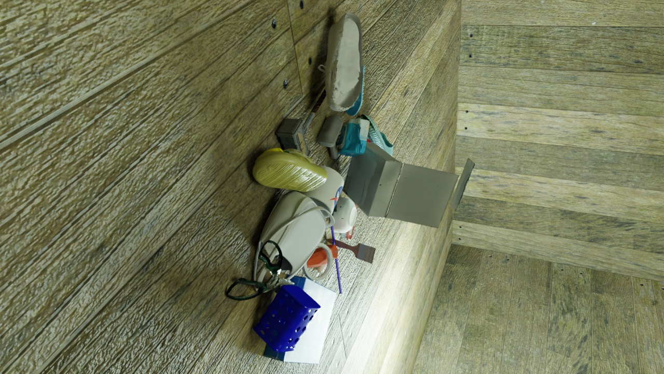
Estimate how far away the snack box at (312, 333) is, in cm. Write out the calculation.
Opposite edges: (309, 279), (285, 362)
True span ≈ 21.7 cm
Apparent span = √((309 - 285)² + (362 - 279)²) = 86 px
Focal length ≈ 480 px
Depth = focal length · true span / apparent span = 480 · 21.7 / 86 = 121.1 cm
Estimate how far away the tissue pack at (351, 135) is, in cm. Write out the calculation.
Opposite edges: (358, 118), (349, 156)
True span ≈ 10.4 cm
Apparent span = √((358 - 349)² + (156 - 118)²) = 39 px
Depth = focal length · true span / apparent span = 480 · 10.4 / 39 = 128.0 cm
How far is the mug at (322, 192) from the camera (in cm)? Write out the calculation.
Opposite edges: (338, 172), (317, 204)
True span ≈ 9.2 cm
Apparent span = √((338 - 317)² + (204 - 172)²) = 38 px
Depth = focal length · true span / apparent span = 480 · 9.2 / 38 = 116.2 cm
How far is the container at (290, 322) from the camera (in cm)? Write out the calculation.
Opposite edges: (304, 291), (268, 346)
True span ≈ 14.1 cm
Apparent span = √((304 - 268)² + (346 - 291)²) = 66 px
Depth = focal length · true span / apparent span = 480 · 14.1 / 66 = 102.5 cm
